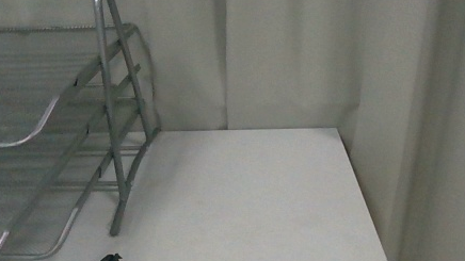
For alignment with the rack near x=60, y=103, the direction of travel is left.
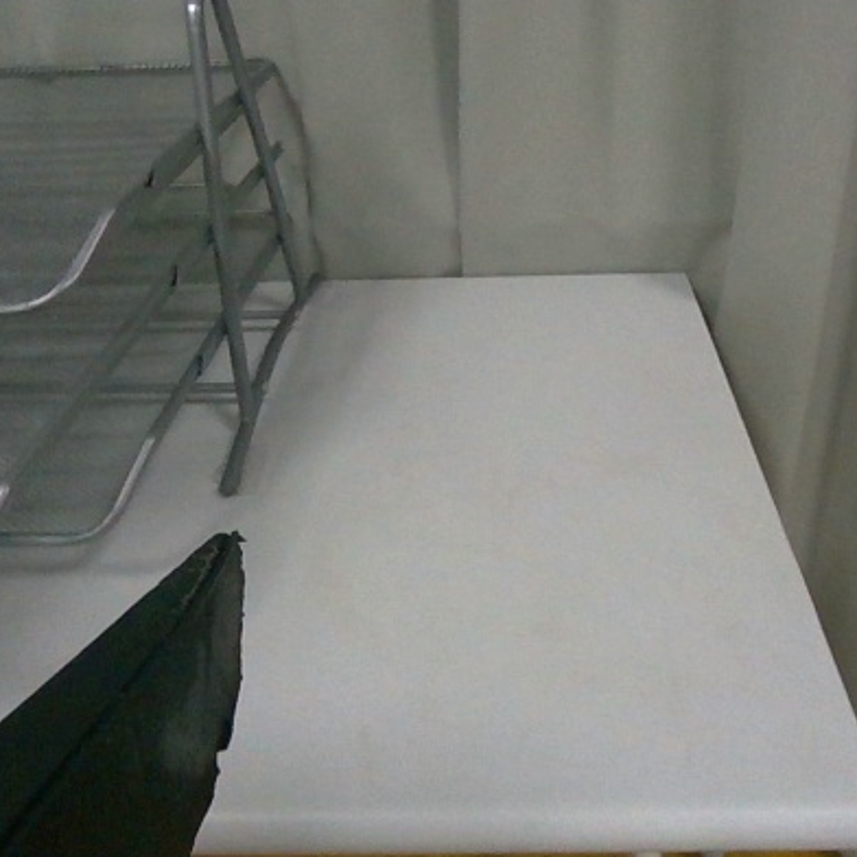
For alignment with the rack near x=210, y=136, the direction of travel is left.
